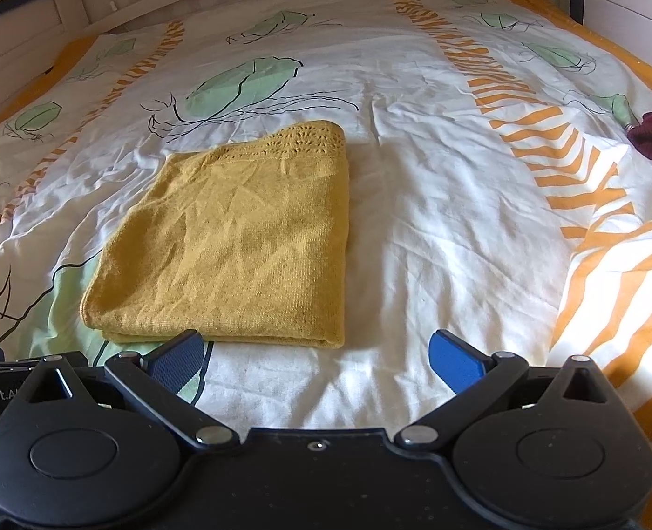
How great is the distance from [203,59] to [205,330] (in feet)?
2.585

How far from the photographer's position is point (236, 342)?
20.1cm

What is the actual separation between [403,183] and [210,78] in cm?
52.8

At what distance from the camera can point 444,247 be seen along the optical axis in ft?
0.746

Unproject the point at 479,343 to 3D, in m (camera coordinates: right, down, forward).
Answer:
(0.090, 0.046, 0.186)

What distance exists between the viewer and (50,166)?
0.479m

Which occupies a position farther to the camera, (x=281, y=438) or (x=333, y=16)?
(x=333, y=16)

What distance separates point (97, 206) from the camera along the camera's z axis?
0.346 m

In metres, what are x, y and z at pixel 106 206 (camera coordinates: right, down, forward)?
(-0.260, -0.068, 0.349)

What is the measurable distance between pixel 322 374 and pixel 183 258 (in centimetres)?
12.9

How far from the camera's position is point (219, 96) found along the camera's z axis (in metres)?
0.514

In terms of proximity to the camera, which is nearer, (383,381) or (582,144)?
(383,381)

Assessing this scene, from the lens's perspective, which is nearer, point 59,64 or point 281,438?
point 281,438

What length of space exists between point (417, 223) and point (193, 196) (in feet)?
0.599

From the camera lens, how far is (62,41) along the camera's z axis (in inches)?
32.71

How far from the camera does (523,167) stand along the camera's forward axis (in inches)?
10.67

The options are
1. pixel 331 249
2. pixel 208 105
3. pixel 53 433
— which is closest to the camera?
pixel 53 433

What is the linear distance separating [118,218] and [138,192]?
46 mm

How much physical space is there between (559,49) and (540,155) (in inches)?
19.14

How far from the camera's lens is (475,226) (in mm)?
235

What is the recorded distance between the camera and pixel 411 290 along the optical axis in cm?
21.0

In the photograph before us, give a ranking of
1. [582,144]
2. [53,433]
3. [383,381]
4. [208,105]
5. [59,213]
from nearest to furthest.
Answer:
[53,433] → [383,381] → [582,144] → [59,213] → [208,105]

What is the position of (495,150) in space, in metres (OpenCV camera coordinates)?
(0.164, -0.109, 0.295)
